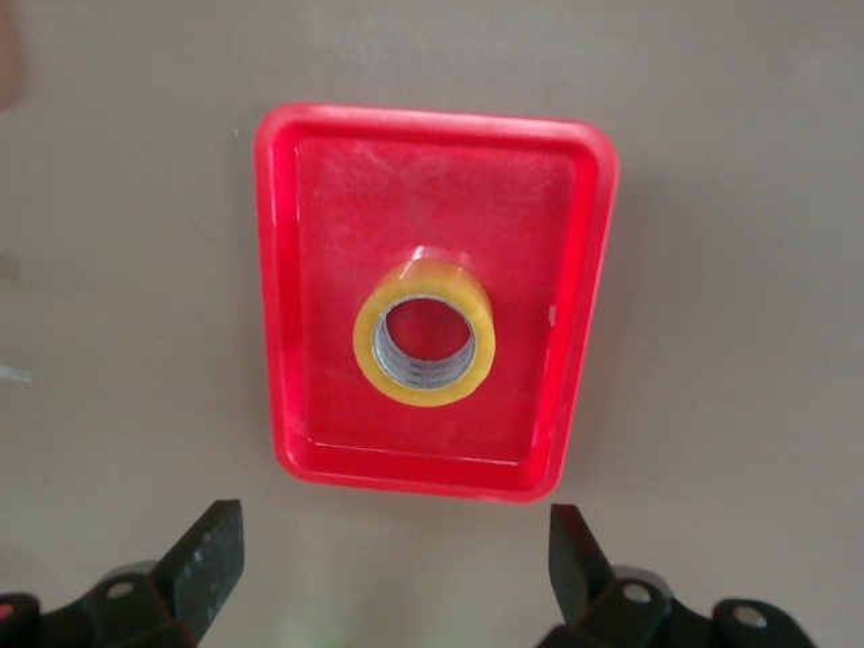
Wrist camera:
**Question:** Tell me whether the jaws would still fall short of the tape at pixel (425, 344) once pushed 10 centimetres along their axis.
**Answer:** Yes.

